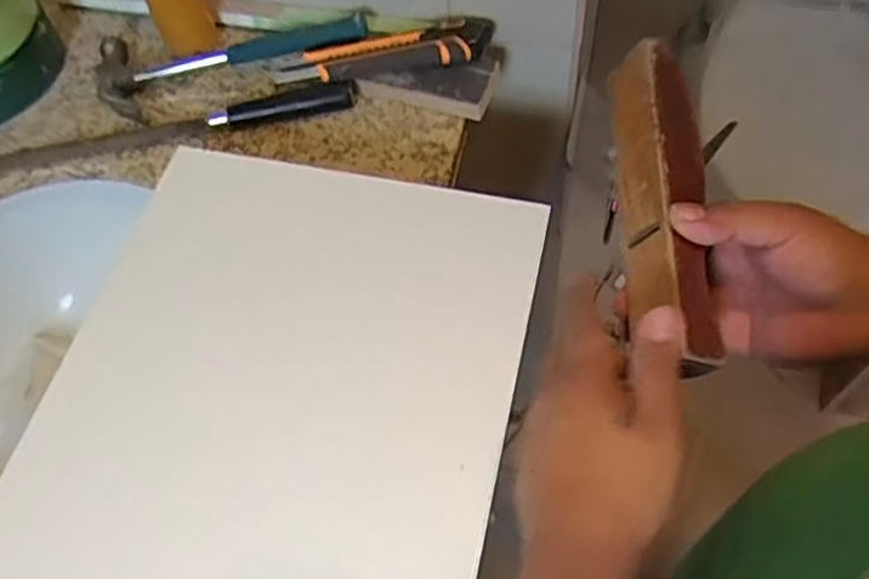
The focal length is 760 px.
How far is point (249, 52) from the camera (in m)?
0.693
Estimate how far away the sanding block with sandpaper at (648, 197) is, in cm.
43.3
